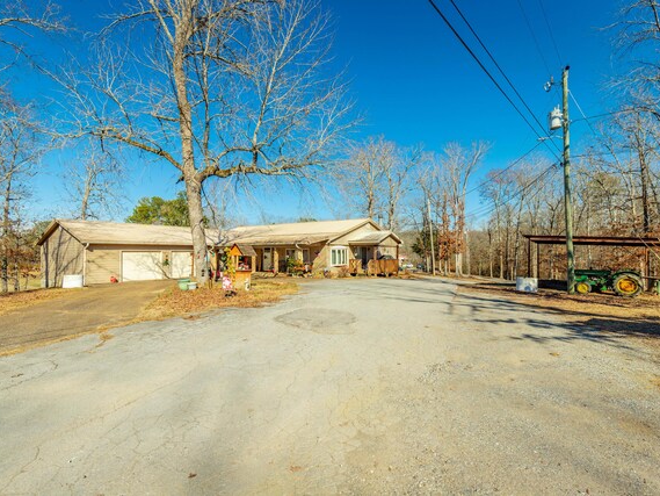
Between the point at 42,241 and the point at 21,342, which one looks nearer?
the point at 21,342

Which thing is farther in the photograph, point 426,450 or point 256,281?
point 256,281

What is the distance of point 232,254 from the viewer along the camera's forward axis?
12.7 metres

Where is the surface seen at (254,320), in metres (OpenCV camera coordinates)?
(-1.80, 1.73, 7.54)

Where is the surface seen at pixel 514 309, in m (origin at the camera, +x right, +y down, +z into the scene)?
(5.53, 1.85, 9.42)

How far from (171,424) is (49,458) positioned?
0.90 meters

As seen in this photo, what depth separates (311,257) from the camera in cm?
2283

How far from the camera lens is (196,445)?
278 centimetres

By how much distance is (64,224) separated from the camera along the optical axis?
65.0ft

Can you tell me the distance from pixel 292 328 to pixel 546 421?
4.71 meters

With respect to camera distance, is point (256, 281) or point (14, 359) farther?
point (256, 281)

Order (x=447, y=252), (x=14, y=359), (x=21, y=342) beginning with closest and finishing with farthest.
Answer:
(x=14, y=359) → (x=21, y=342) → (x=447, y=252)

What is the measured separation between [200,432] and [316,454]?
3.80ft

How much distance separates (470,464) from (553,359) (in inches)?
135

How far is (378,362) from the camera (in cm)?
481

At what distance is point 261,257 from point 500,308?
19.4 meters

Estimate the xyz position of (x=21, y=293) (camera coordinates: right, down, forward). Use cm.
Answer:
(-1419, 210, 1451)

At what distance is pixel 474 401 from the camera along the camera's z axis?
3525 millimetres

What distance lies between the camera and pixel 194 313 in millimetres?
8380

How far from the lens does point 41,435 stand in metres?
2.91

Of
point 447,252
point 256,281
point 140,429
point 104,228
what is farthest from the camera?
point 447,252

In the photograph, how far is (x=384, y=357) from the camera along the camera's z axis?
5.07m

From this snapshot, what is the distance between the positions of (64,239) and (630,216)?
37.3 meters
